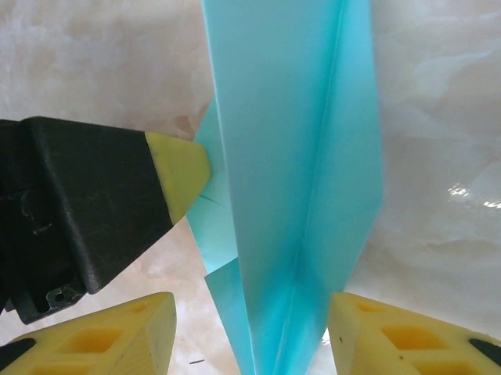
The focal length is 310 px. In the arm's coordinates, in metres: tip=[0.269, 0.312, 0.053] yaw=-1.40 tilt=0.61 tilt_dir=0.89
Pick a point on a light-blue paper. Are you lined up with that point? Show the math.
Light-blue paper: at (282, 216)
Going straight down, the gripper lands at: (283, 281)
Error right in the image ≈ 0.001 m
Error up in the image ≈ 0.026 m
Image right, in the arm's axes = (cos(yaw), sin(yaw)) = (cos(-1.40), sin(-1.40)) = (0.170, -0.985)
Image up, in the arm's axes = (-sin(yaw), cos(yaw)) = (0.985, 0.170)
Move = error right * image right + error up * image up = 0.001 * (0.170, -0.985) + 0.026 * (0.985, 0.170) = (0.026, 0.003) m
New position = tip + move = (0.269, 0.312) + (0.026, 0.003) = (0.295, 0.315) m
Length of the move = sqrt(0.026^2 + 0.003^2) = 0.026 m
Lined up (within 0.02 m)? 0.026 >= 0.02, so no
